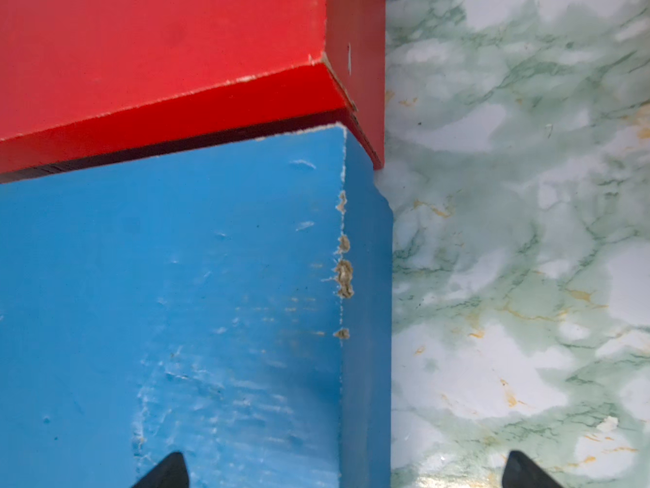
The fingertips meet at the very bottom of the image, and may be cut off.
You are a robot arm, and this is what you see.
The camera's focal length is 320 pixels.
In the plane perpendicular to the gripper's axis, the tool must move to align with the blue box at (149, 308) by 3.5 in left and 0.5 in up.
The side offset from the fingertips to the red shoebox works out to 6.3 in left.
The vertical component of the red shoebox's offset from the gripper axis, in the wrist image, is 3.9 in up.
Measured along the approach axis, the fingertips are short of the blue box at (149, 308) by 2.6 in.
